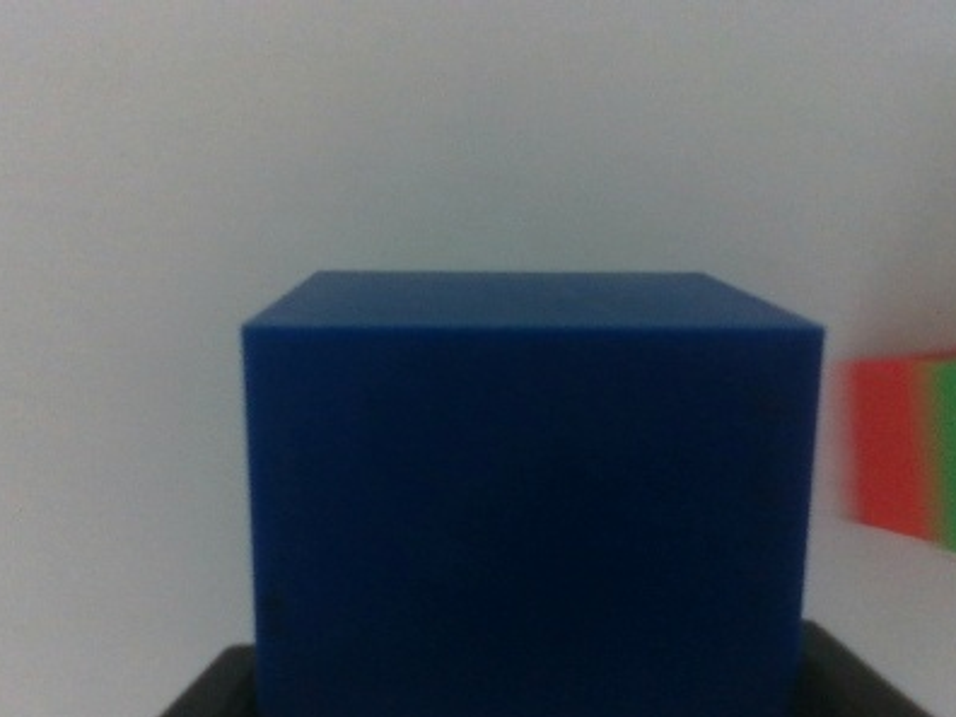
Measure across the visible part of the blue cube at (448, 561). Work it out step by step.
Actual span ~ 5.5 cm
Endpoints: (252, 561), (805, 561)
Span in pixels = 805 - 252 = 553 px
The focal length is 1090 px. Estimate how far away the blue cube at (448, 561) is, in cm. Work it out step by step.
Distance = focal length * actual span / span in pixels = 1090 * 5.5 / 553 = 10.8 cm
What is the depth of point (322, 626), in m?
0.10
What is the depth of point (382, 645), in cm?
10.6
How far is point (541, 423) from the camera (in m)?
0.10
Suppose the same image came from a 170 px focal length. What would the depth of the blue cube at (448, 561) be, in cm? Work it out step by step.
Distance = focal length * actual span / span in pixels = 170 * 5.5 / 553 = 1.7 cm
